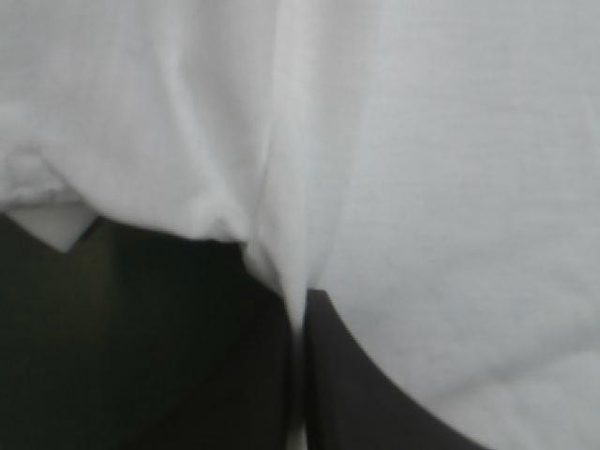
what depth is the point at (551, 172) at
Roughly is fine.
Close to 135 mm.
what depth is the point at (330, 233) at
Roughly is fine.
Close to 130 mm.
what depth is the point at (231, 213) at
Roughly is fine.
Close to 126 mm.
